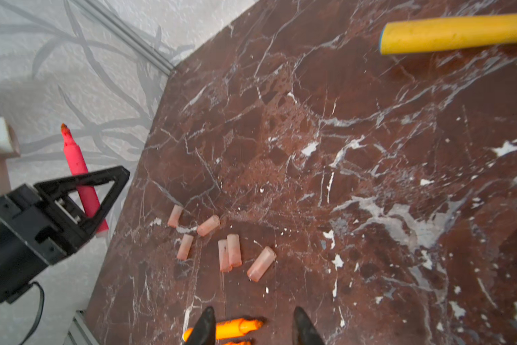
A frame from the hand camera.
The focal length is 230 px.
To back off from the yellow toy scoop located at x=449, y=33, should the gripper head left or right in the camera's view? left
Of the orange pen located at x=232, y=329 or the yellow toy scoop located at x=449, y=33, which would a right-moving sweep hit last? the yellow toy scoop
